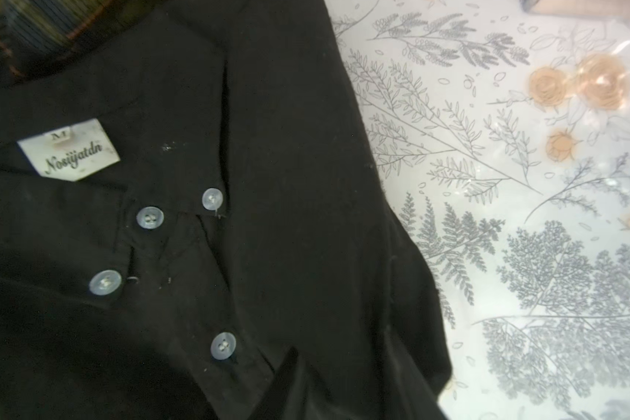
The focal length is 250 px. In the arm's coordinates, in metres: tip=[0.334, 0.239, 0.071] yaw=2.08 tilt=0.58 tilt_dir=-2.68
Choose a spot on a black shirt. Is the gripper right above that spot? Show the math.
Black shirt: at (253, 207)
Going straight down, the gripper lands at: (341, 300)
Offset right in the image ~ -0.047 m
Offset up in the image ~ 0.051 m
Image right, in the arm's axes = (cos(yaw), sin(yaw)) = (cos(2.08), sin(2.08)) = (-0.487, 0.873)
Image up, in the arm's axes = (-sin(yaw), cos(yaw)) = (-0.873, -0.487)
Move = offset right * image right + offset up * image up = -0.047 * (-0.487, 0.873) + 0.051 * (-0.873, -0.487) = (-0.022, -0.066) m
Goal = tip + move = (0.334, 0.239) + (-0.022, -0.066) = (0.312, 0.173) m
Length of the move = sqrt((-0.022)**2 + (-0.066)**2) = 0.070 m
Lined up (within 0.02 m)? 0.070 >= 0.02, so no
